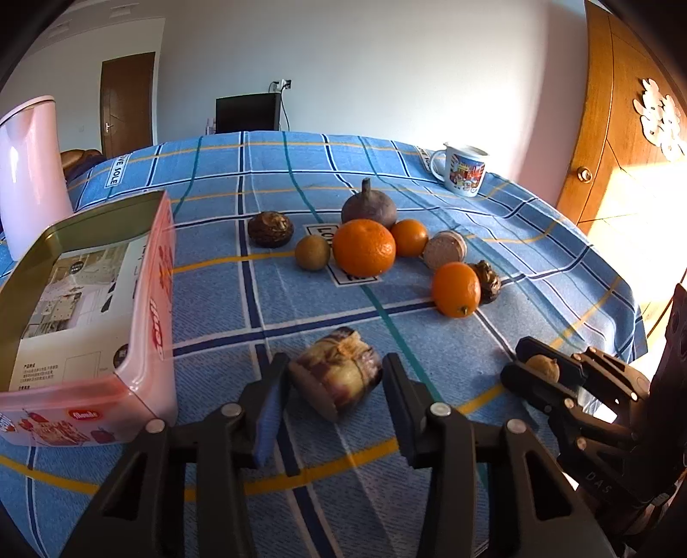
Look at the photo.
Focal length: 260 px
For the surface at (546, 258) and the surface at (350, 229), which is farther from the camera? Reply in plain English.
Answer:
That would be the surface at (546, 258).
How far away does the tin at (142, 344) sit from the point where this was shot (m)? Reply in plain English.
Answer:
Roughly 0.078 meters from the viewpoint.
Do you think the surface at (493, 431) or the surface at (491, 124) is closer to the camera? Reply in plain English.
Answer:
The surface at (493, 431) is nearer.
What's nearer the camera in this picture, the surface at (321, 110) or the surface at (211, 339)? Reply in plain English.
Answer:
The closer one is the surface at (211, 339).
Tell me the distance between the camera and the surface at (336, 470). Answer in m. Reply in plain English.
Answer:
Around 0.089 meters.
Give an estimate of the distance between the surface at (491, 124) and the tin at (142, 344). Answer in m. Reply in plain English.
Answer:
About 1.334 meters.
